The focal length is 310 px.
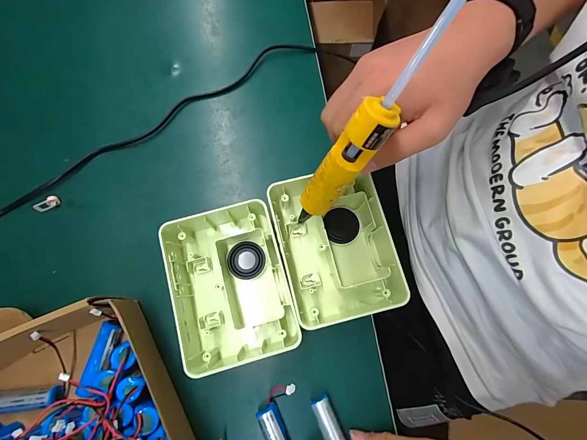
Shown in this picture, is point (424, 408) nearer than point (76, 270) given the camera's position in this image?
No

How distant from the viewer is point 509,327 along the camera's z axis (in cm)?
34.0

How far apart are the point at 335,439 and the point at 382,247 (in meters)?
0.183

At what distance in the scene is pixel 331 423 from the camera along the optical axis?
0.283 m

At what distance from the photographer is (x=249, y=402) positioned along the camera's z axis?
30.6cm

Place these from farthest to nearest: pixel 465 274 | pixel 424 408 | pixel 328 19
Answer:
pixel 328 19 > pixel 424 408 > pixel 465 274

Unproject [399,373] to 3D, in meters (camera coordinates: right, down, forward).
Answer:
(0.142, 0.205, 0.415)

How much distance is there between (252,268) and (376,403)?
7.04 inches

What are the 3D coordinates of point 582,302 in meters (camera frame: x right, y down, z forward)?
(0.243, 0.069, 0.262)

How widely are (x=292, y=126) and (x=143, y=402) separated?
1.009 ft

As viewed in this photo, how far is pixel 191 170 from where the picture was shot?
1.168ft

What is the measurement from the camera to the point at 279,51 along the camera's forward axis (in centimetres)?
38.9

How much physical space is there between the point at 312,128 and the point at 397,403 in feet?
1.248

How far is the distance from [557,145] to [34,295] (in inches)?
20.84

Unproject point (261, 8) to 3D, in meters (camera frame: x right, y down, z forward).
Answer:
(-0.043, -0.286, 0.420)

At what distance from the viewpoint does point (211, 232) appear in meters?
0.338

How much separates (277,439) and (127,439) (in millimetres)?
125

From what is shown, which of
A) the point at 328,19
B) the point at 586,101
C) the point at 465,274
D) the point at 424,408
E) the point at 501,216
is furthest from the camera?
the point at 328,19

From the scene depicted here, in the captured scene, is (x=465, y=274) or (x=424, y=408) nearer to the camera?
(x=465, y=274)

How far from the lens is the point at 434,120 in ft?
0.816

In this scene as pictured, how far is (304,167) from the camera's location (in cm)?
35.1

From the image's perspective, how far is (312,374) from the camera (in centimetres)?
31.3

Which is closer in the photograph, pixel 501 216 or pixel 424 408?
pixel 501 216
